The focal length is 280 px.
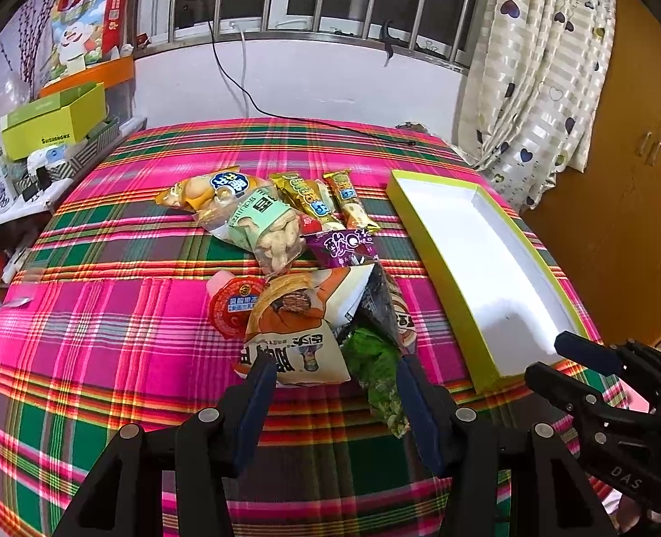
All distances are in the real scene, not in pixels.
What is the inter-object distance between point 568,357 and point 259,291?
22.8 cm

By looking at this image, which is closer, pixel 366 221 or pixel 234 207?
pixel 234 207

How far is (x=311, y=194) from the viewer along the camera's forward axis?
0.27m

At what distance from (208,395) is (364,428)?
0.11 meters

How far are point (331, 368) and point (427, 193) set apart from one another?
0.30 meters

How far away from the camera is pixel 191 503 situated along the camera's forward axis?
3.9 cm

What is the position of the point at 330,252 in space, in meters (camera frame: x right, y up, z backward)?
(0.000, 0.012, -0.213)

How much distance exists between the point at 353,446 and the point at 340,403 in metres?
0.03

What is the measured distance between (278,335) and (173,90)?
2.862ft

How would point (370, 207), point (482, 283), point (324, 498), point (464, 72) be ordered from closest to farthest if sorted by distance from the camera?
point (324, 498), point (482, 283), point (370, 207), point (464, 72)

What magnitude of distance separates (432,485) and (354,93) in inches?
34.74

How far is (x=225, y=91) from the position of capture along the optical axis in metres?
0.66

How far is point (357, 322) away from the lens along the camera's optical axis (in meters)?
0.17

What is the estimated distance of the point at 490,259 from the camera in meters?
0.29

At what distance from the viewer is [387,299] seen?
17.4 cm

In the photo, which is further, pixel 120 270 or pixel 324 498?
pixel 120 270

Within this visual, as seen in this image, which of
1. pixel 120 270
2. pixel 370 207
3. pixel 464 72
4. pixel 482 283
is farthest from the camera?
pixel 464 72

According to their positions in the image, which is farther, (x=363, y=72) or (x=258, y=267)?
(x=363, y=72)

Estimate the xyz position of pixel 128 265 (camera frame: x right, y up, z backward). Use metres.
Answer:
(-0.199, 0.007, -0.224)

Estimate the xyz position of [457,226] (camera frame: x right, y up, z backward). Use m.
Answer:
(0.161, 0.055, -0.329)

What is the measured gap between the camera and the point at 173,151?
408 millimetres

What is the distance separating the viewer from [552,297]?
245 mm

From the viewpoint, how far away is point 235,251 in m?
0.26
